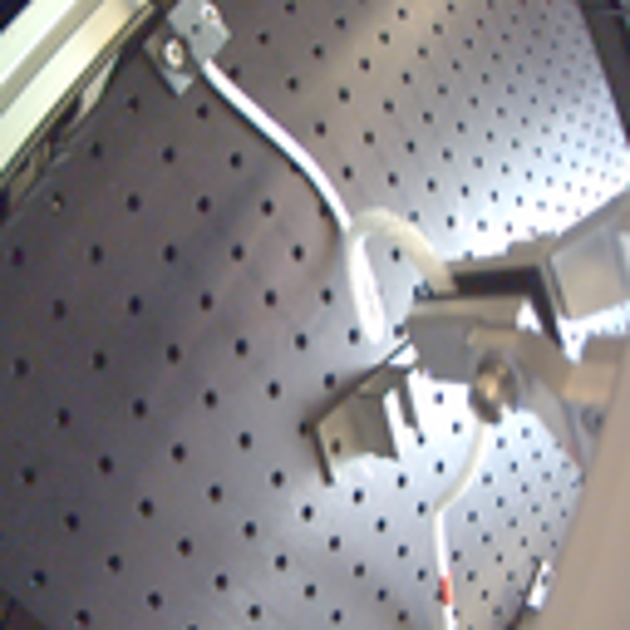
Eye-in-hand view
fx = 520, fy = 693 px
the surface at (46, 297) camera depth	19.7 centimetres
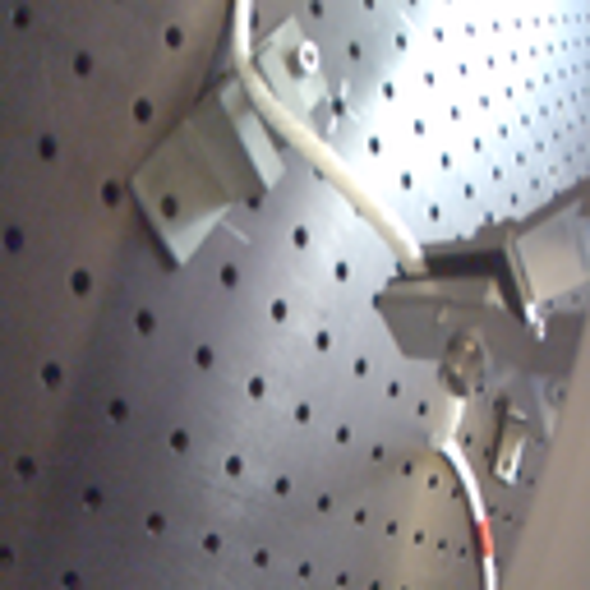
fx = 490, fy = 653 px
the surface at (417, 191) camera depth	24.2 centimetres
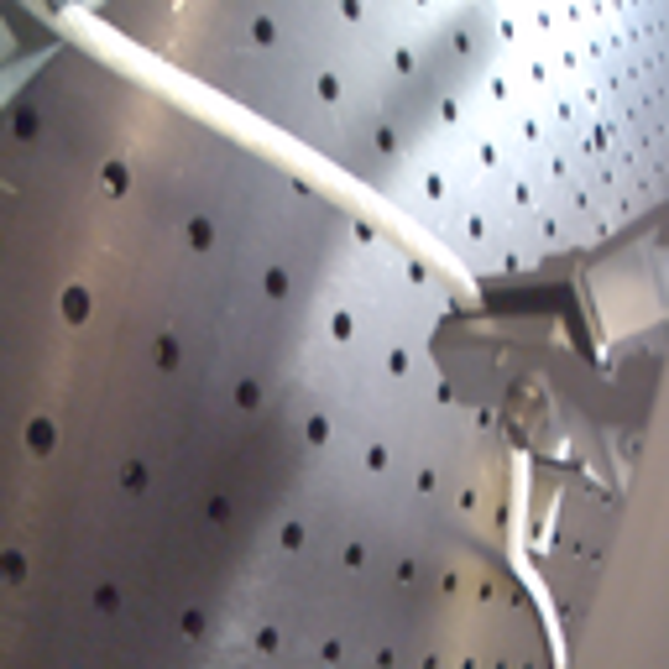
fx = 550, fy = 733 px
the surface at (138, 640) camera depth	12.9 centimetres
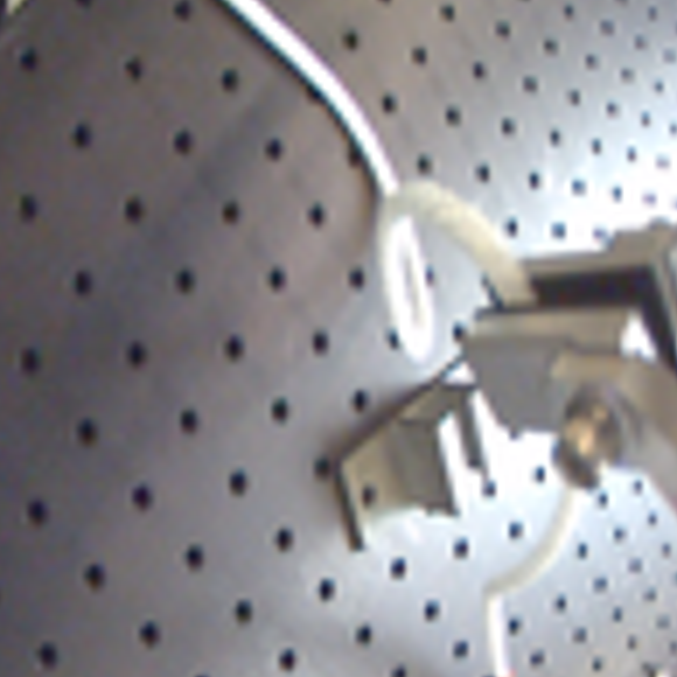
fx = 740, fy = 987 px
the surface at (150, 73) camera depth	22.8 centimetres
